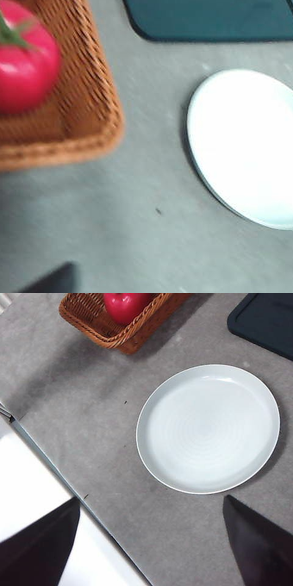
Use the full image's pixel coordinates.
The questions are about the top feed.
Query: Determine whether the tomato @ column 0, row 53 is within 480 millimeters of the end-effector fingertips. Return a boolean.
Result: true
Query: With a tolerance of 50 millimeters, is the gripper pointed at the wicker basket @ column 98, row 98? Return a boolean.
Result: false
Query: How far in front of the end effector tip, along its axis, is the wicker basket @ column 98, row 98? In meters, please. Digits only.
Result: 0.210
